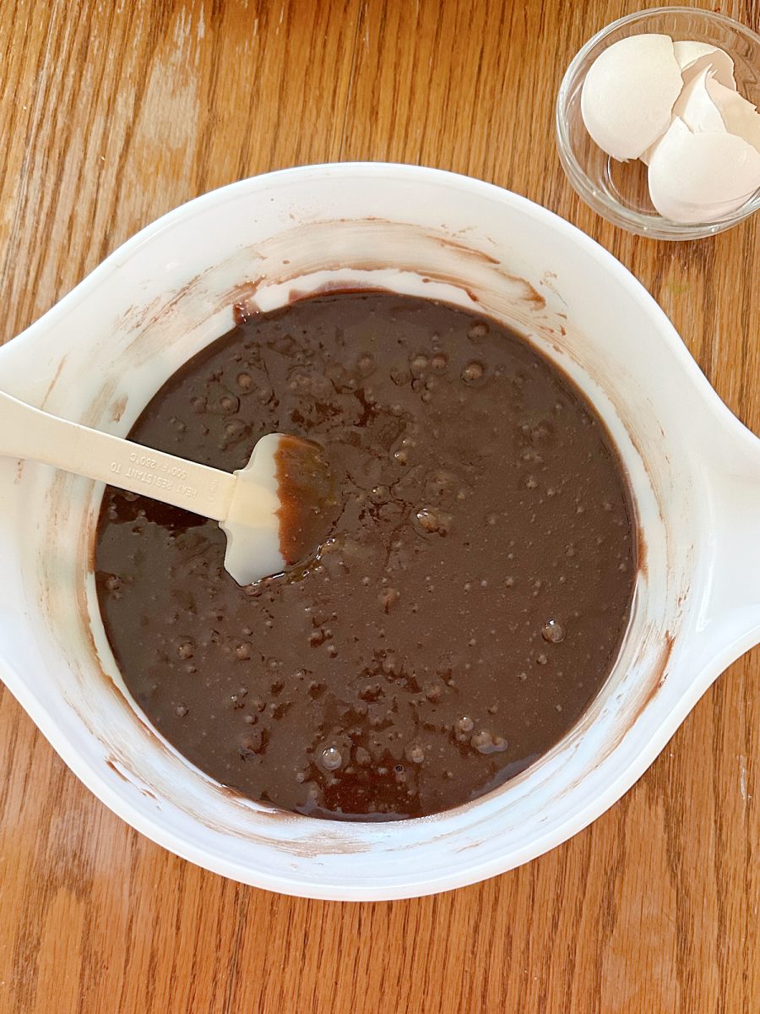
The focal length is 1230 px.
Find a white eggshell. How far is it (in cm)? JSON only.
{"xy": [630, 95], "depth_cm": 42.4}
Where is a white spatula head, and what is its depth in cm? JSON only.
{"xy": [279, 508], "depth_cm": 43.6}
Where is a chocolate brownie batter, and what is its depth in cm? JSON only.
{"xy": [396, 572], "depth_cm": 44.4}
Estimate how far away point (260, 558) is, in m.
0.440
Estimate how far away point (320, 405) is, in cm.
44.9
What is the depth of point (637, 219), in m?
0.434
